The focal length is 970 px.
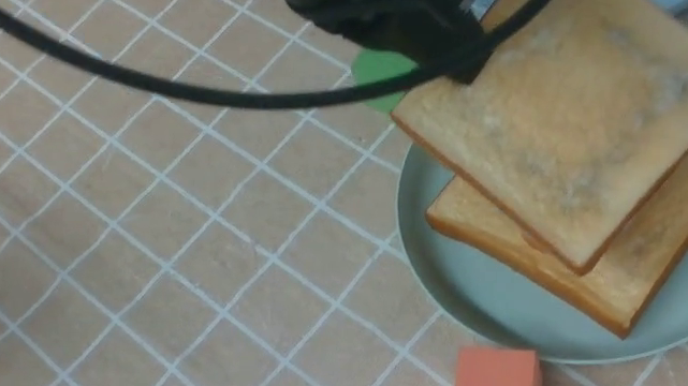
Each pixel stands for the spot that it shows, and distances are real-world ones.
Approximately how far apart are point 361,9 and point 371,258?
0.166 m

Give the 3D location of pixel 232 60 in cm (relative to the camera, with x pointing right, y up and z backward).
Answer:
(-7.0, 8.2, -61.2)

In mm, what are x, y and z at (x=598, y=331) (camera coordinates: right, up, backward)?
(119, -65, -452)

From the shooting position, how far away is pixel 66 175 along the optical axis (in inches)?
23.53

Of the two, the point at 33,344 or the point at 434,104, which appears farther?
the point at 33,344

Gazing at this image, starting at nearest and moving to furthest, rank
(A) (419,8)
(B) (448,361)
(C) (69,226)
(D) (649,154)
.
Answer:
(A) (419,8)
(D) (649,154)
(B) (448,361)
(C) (69,226)

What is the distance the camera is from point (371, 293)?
498 mm

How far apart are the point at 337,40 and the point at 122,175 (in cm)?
15.3

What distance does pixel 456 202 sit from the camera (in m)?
0.491

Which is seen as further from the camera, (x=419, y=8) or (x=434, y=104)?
(x=434, y=104)

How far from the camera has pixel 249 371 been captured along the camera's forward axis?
492mm

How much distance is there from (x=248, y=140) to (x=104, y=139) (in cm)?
9.7

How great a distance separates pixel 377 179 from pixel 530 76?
0.123 metres

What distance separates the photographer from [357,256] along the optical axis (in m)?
0.511

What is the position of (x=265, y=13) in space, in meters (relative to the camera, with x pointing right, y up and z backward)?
(-0.050, 0.114, -0.626)

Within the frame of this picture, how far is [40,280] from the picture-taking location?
0.560 m

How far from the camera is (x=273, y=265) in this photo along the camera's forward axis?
20.60 inches

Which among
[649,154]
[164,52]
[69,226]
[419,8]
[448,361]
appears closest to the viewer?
[419,8]

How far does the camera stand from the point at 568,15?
444 millimetres

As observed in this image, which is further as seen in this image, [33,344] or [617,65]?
[33,344]

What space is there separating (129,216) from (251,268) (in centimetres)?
9.1

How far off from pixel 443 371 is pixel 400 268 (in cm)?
6.2

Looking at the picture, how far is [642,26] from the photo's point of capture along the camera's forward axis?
437mm
